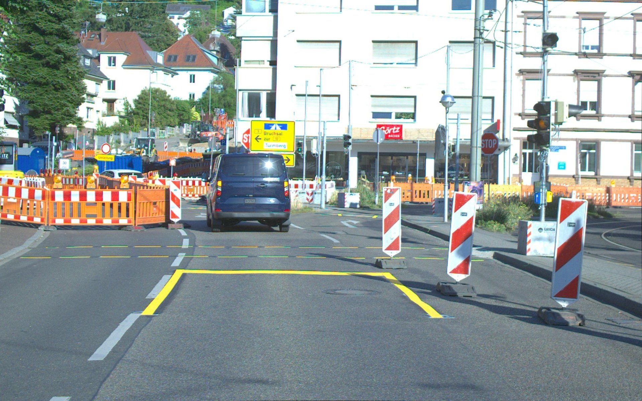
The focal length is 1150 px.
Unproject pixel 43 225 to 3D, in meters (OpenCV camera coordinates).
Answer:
(-7.19, 0.75, 29.94)

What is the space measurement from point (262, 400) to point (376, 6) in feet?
186

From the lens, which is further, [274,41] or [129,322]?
[274,41]

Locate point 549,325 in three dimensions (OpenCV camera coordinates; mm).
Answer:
(2364, 1314, 11746)

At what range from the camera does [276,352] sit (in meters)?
9.69

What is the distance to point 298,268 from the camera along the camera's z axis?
1779 centimetres

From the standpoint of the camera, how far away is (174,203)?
30.8 metres

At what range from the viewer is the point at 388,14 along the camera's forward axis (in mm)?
62834

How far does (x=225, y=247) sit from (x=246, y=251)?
1059 millimetres

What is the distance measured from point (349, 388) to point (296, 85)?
56.2 meters

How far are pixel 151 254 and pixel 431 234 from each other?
9.63 meters

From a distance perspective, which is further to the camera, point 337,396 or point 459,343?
point 459,343

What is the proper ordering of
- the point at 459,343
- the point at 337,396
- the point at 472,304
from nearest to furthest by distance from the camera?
the point at 337,396
the point at 459,343
the point at 472,304

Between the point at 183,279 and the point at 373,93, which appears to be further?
the point at 373,93

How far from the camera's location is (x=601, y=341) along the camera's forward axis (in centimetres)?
1064

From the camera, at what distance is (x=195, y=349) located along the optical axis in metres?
9.81

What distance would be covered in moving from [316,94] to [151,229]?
3565cm

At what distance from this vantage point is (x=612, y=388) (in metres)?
8.32

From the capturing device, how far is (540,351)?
9.98 m

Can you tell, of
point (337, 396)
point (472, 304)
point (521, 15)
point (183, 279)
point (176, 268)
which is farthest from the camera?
point (521, 15)

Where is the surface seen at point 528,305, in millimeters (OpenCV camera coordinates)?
(2473, 1279, 13497)

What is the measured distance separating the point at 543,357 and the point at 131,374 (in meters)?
3.44

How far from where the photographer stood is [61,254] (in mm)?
21109
